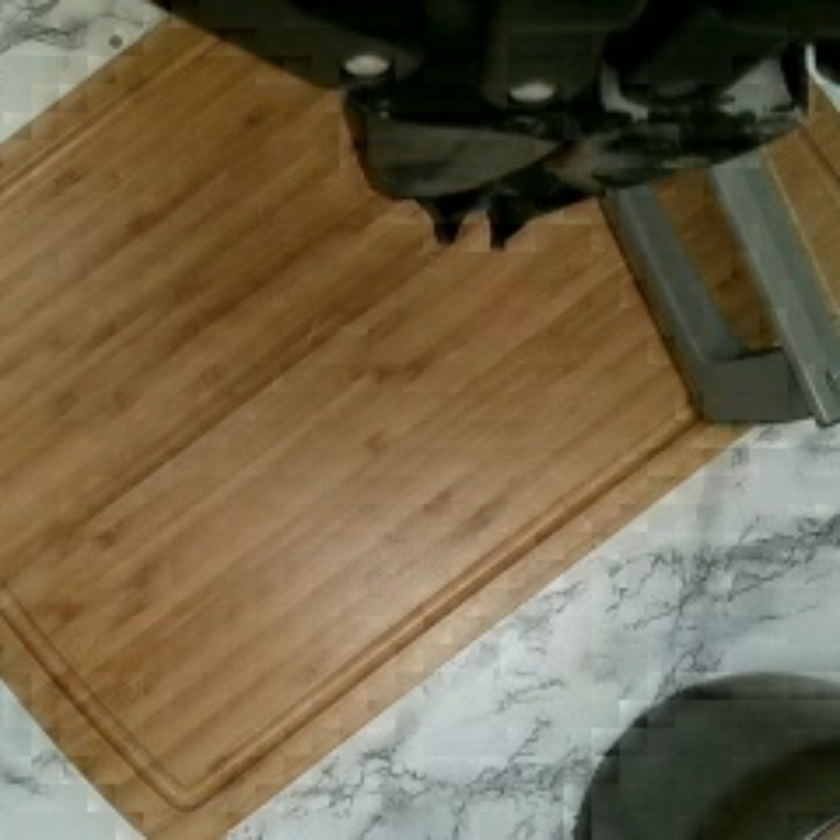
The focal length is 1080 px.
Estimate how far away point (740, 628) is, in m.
0.451
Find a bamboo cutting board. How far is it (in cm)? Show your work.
Position in the image: (229, 456)
Endpoints: (53, 114), (454, 648)
Size in pixels = sqrt((454 - 53)^2 + (648 - 114)^2) = 668 px
Actual size ≈ 28.7 cm
Distance from the camera = focal length * actual size / size in pixels = 1080 * 28.7 / 668 = 46.4 cm
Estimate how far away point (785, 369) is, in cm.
38.9
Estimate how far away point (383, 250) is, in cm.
46.3
